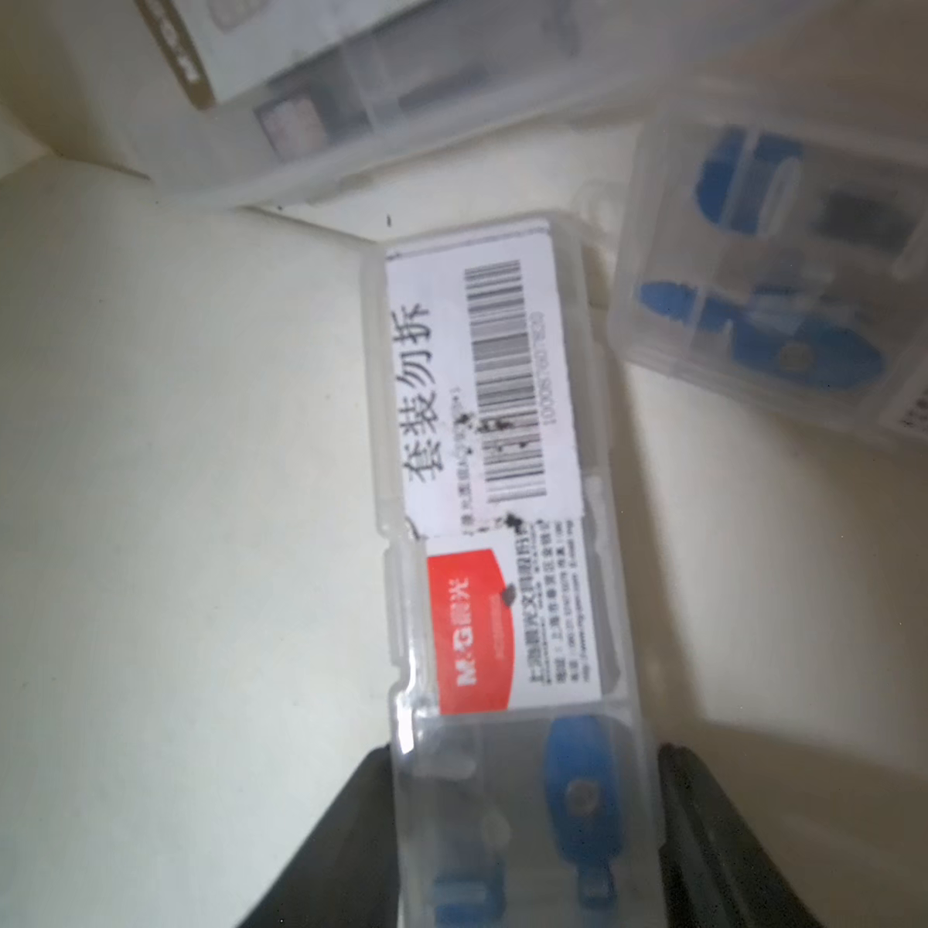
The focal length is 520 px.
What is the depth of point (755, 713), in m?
0.09
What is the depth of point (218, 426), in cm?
10.8
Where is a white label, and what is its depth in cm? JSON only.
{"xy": [483, 407], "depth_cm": 8.5}
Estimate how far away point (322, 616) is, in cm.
9.9
